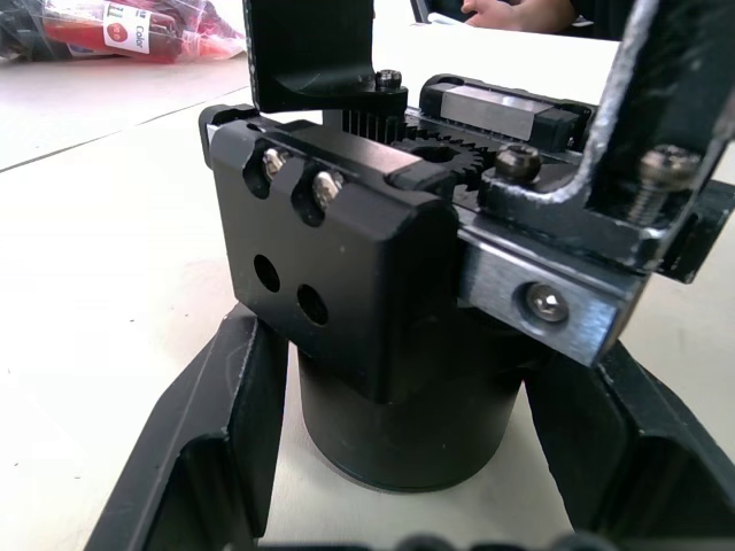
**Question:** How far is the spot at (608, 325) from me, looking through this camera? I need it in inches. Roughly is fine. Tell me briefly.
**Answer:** The depth of the spot at (608, 325) is 2 inches.

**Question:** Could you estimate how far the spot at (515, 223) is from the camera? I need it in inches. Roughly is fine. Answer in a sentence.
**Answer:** Judging by eye, the spot at (515, 223) is 2 inches from the camera.

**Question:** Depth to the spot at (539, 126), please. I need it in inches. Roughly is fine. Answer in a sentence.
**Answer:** Seen from the camera, the spot at (539, 126) lies at a depth of 3 inches.

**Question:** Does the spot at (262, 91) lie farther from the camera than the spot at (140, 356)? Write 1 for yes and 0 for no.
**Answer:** 0

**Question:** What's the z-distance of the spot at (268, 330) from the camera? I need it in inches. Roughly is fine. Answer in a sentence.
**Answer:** Along the camera's viewing axis, the spot at (268, 330) is 3 inches out.

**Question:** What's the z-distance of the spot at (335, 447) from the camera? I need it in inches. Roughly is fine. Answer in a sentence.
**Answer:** Judging by eye, the spot at (335, 447) is 3 inches from the camera.

